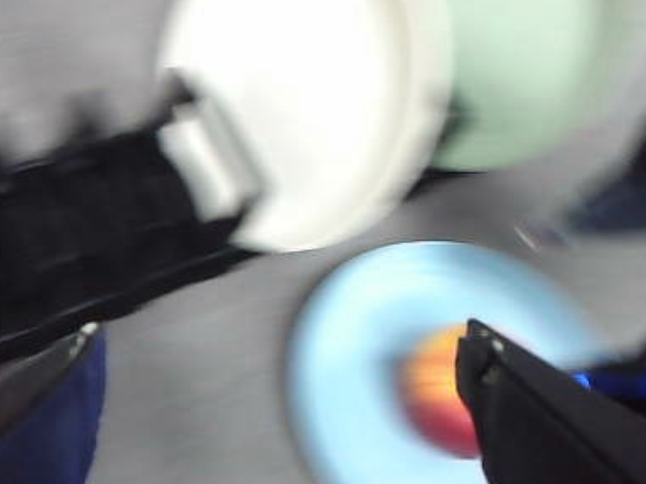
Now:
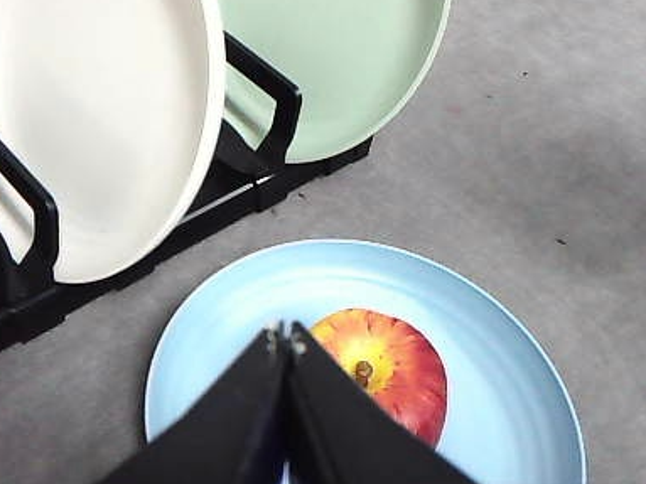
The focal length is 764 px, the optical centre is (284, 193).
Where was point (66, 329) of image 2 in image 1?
[236, 275]
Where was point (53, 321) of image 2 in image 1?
[228, 267]
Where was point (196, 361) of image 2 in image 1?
[335, 324]
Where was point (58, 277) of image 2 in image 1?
[243, 239]
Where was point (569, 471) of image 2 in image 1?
hidden
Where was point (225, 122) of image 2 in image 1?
hidden
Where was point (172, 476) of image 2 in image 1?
on the gripper
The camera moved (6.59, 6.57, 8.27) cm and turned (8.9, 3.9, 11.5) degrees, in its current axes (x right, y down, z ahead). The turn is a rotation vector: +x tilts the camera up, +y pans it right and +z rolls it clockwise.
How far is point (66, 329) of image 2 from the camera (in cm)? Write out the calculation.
Match in image 1: (236, 275)
Lens distortion: small
Without the rotation = (236, 275) rotated by (-8.9, -3.9, -11.5) degrees = (212, 412)
Disparity in x = 212 - 66 = 146 px
Pixels from centre = 212 - 284 = -72 px
Depth = (focal length * move right - pixels from centre * move ahead) / disparity = (764 * 6.59 - (-72) * 8.27) / 146 = (5034.76 - (-595.44)) / 146 = 5630.2 / 146 = 38.6 cm
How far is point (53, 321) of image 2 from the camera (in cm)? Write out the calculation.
Match in image 1: (228, 267)
Lens distortion: small
Without the rotation = (228, 267) rotated by (-8.9, -3.9, -11.5) degrees = (202, 405)
Disparity in x = 202 - 53 = 149 px
Pixels from centre = 202 - 284 = -82 px
Depth = (focal length * move right - pixels from centre * move ahead) / disparity = (764 * 6.59 - (-82) * 8.27) / 149 = (5034.76 - (-678.14)) / 149 = 5712.9 / 149 = 38.3 cm
